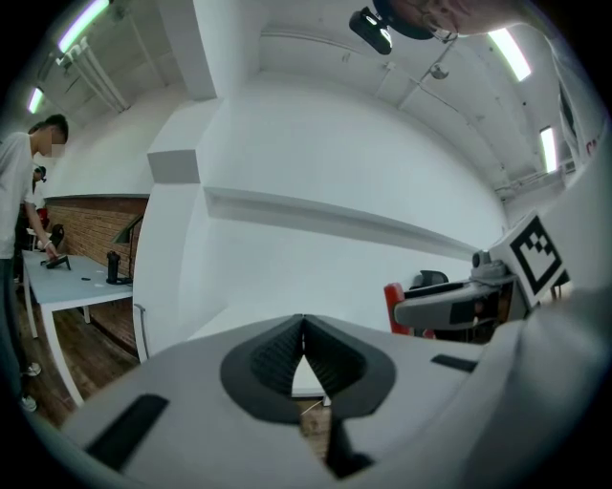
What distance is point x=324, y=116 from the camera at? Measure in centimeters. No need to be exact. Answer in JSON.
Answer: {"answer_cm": 94}
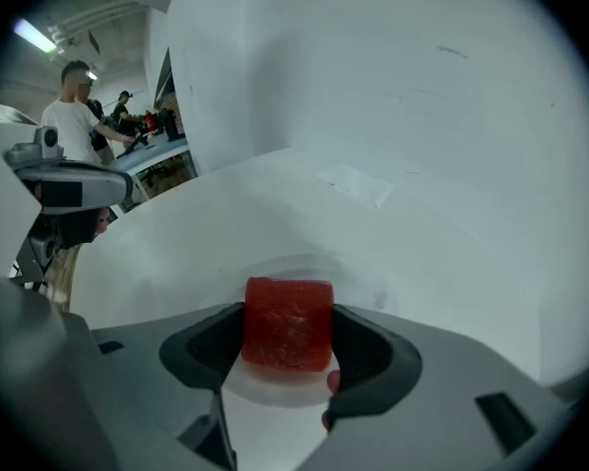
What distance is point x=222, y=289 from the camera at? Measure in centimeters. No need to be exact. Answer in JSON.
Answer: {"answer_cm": 15}
